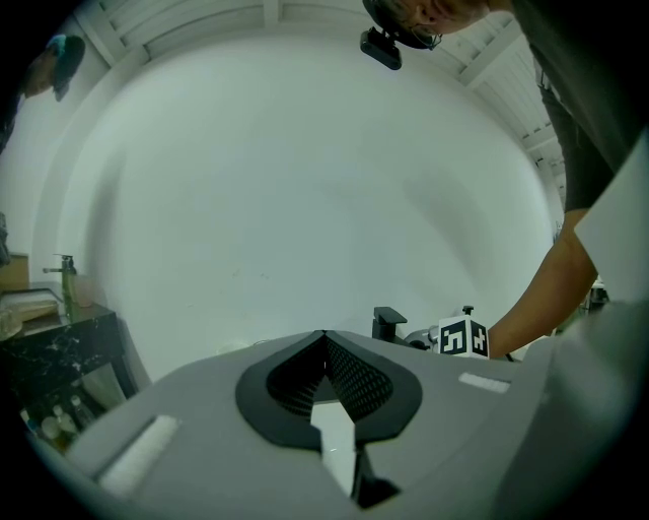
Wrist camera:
Depth estimate for the surface at <265, 218>, please. Measure in millimetres. No need to be exact.
348
Relative to the camera, is the surface at <438, 169> nearer than the surface at <184, 258>? Reply YES or NO.
NO
the depth at the surface at <366, 191>, in millimetres? No need to be exact.
395
I want to know how far the surface at <361, 204> is from the camera. Measure in millimetres. No need to be exact.
390
How far do you reckon the surface at <379, 219> is from the surface at <265, 218>, in millimetres? No need to be exact.
297
